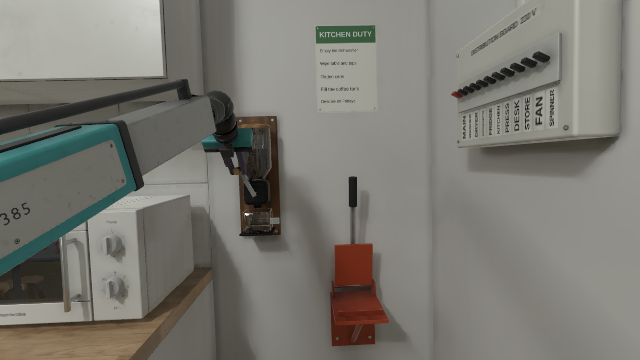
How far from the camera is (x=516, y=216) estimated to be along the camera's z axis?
28.79 inches

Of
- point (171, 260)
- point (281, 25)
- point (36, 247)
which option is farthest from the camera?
point (281, 25)

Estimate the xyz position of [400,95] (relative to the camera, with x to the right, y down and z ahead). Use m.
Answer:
(0.287, -0.301, 1.203)

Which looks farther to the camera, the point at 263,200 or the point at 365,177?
the point at 365,177

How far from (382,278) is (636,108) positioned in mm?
925

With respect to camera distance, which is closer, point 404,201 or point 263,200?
point 263,200

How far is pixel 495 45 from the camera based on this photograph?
66.7cm

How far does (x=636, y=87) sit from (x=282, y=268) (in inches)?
41.26

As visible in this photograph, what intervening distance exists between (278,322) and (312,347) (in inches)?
6.18

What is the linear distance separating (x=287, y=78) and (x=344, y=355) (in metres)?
1.027

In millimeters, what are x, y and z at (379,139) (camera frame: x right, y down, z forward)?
(213, -145, 1209)

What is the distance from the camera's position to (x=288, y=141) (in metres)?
1.197

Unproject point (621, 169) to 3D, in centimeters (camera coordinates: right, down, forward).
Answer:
(43.2, -1.5, 48.3)

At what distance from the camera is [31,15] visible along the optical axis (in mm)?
828

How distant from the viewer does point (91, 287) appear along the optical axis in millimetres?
778

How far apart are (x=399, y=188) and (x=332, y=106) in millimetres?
380

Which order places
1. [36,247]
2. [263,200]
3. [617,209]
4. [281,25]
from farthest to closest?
1. [281,25]
2. [263,200]
3. [617,209]
4. [36,247]

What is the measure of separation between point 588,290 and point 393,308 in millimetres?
774

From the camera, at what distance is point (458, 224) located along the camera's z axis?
1.016 meters

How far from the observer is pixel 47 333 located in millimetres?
756

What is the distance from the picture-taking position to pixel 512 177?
29.17 inches

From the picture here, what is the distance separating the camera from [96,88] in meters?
0.949

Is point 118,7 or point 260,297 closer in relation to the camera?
point 118,7
